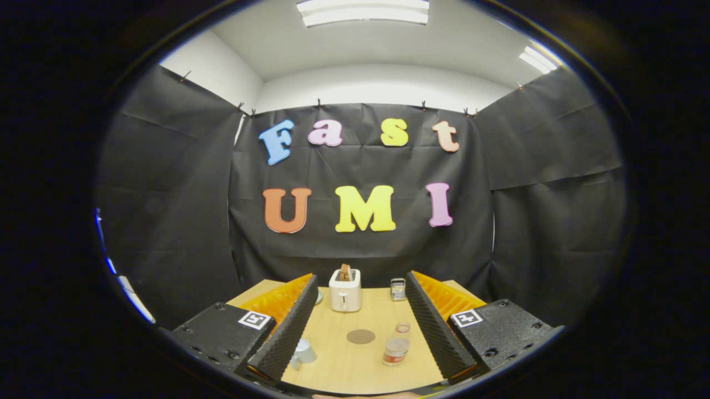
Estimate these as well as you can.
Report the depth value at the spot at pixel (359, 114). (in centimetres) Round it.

118 centimeters

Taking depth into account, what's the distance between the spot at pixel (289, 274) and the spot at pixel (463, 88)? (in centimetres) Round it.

250 centimeters

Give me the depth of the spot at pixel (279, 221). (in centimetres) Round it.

105 centimeters

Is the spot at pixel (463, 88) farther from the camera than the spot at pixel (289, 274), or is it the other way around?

the spot at pixel (463, 88)

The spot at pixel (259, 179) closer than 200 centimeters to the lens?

yes

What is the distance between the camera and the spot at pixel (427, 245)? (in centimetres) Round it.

102 centimeters

